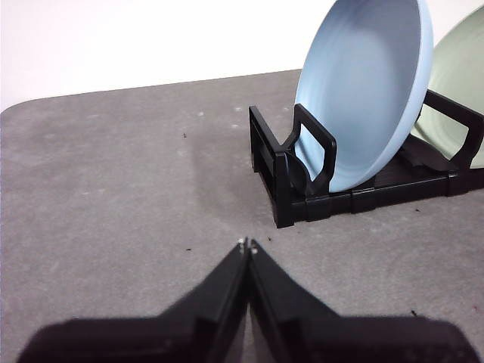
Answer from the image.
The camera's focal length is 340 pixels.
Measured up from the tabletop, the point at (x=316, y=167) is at 1.7 centimetres.
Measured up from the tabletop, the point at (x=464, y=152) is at 4.0 centimetres.
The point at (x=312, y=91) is 7.6 centimetres above the tabletop.
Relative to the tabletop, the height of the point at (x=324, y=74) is 9.4 centimetres.
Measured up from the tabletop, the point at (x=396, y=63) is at 13.0 centimetres.
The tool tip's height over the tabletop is 12.0 centimetres.
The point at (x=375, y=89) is 10.4 centimetres above the tabletop.
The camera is 21.1 centimetres above the tabletop.
